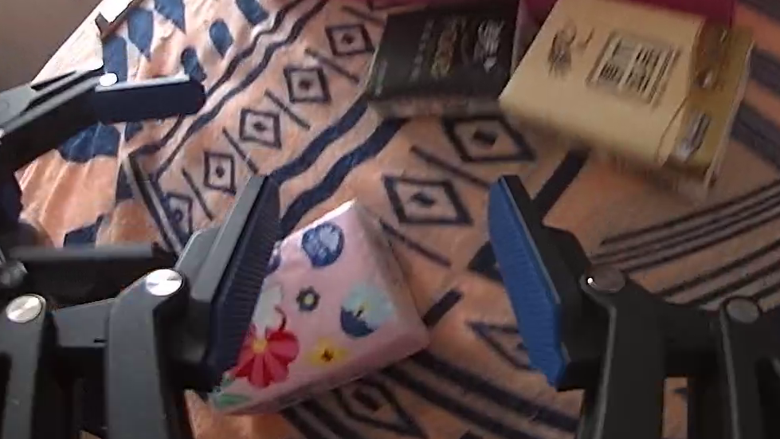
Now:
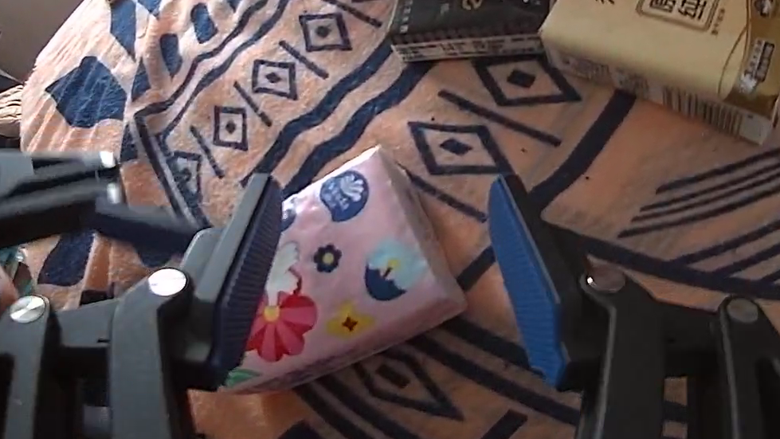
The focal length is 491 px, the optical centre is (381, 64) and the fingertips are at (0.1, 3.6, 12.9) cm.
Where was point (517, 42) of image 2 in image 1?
[481, 105]
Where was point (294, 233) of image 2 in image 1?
[279, 276]
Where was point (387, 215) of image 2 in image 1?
[360, 263]
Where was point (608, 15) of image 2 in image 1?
[561, 86]
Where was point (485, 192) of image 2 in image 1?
[450, 238]
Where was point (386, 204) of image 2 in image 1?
[359, 253]
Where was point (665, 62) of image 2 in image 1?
[610, 131]
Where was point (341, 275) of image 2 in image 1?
[320, 314]
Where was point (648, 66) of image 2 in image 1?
[595, 134]
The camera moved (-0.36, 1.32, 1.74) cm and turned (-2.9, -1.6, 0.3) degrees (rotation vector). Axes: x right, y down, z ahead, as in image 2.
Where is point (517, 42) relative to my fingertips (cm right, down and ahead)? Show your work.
Same point in image 1: (481, 105)
Lens distortion: small
Without the rotation = (481, 105) rotated by (2.9, 1.6, -0.3) degrees = (495, 80)
Parallax in y = 80 − 42 = 38 px
Pixels from centre = 80 − 64 = 16 px
Depth = (focal length × move down − pixels from centre × move ahead) ÷ parallax = (491 × 1.32 − 16 × 1.74) ÷ 38 = (648.12 − 27.84) ÷ 38 = 620.28 ÷ 38 = 16.3 cm
Right of the camera = (x − centre x) × depth ÷ focal length = (517 − 381) × 16.3 ÷ 491 = 4.5 cm
Down from the camera = (y − centre y) × depth ÷ focal length = (42 − 64) × 16.3 ÷ 491 = -0.7 cm
From the fingertips = (right, down, depth) − fingertips = (4.5, -0.7, 16.3) − (0.1, 3.6, 12.9) = (4.4, -4.3, 3.4) cm
Between the fingers? no
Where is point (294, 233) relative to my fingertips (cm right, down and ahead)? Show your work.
Same point in image 1: (279, 276)
Lens distortion: too large to triangulate
Depth by eye ≈ 13.2 cm
Right of the camera ≈ -2.5 cm
Down from the camera ≈ 4.8 cm
From the fingertips = (right, down, depth) − fingertips = (-2.5, 4.8, 13.2) − (0.1, 3.6, 12.9) = (-2.6, 1.2, 0.3) cm
Between the fingers? maybe
